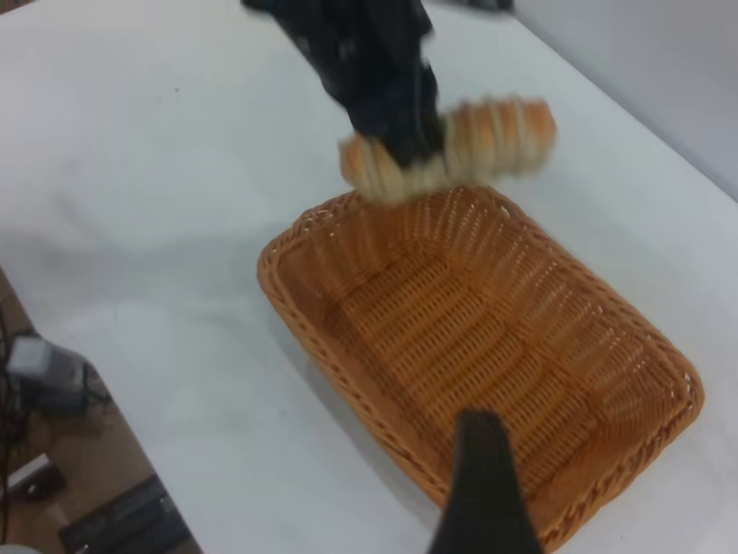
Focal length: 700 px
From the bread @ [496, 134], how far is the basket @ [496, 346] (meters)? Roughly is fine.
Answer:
Around 0.22 metres, point to point.
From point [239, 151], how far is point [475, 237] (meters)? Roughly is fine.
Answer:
Around 0.26 metres, point to point.
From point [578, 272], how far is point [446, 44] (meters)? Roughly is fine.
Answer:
Around 0.37 metres, point to point.
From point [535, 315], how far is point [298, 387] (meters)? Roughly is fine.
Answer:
Around 0.20 metres, point to point.
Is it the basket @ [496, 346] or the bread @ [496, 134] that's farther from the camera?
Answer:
The basket is farther.
